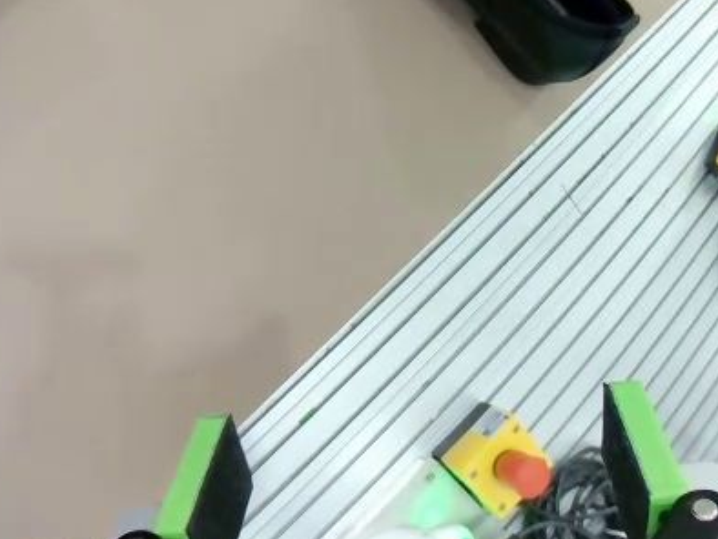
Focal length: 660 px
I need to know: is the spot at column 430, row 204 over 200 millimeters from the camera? Yep
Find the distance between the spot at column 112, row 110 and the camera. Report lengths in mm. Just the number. 378
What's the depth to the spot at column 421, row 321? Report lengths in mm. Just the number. 608
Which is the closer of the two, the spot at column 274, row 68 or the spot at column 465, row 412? spot at column 274, row 68
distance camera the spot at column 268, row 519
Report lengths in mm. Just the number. 561
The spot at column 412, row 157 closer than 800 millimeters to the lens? Yep
